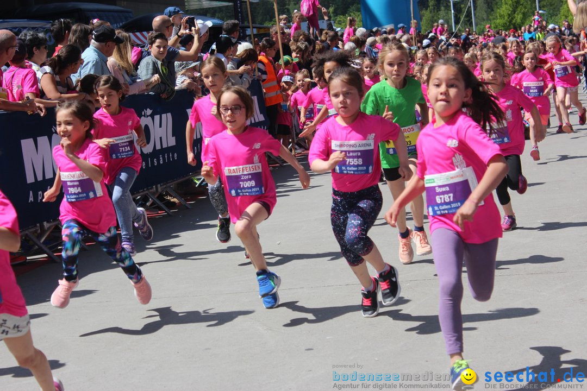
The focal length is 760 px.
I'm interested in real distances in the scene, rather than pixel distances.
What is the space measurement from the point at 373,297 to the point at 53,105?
4.19 m

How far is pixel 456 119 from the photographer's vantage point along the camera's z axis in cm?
410

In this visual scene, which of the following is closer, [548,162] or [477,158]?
[477,158]

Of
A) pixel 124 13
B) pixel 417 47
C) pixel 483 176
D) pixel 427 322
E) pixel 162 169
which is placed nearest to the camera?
pixel 483 176

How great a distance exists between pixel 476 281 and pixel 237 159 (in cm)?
232

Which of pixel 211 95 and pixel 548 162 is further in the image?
pixel 548 162

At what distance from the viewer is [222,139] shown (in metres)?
5.89

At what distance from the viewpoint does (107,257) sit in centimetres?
790

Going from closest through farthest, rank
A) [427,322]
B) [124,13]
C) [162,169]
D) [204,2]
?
1. [427,322]
2. [162,169]
3. [124,13]
4. [204,2]

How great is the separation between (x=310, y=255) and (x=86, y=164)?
2556 mm

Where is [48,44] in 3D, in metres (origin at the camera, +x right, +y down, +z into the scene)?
(-3.10, -1.91, 9.55)

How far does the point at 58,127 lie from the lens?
5.54 m

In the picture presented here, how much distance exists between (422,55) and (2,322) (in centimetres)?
951

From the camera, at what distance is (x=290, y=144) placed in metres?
14.7

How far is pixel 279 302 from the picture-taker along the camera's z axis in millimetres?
5750

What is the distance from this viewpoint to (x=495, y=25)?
6525 cm

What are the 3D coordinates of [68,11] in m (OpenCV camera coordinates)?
(-5.78, -4.73, 19.42)

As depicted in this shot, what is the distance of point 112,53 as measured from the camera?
8.77 meters

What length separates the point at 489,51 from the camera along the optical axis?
7996 mm

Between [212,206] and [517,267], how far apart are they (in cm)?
523

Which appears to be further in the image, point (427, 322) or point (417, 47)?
point (417, 47)

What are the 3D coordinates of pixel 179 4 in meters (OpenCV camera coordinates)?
(-5.07, -8.50, 33.50)

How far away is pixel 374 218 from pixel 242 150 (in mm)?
1202
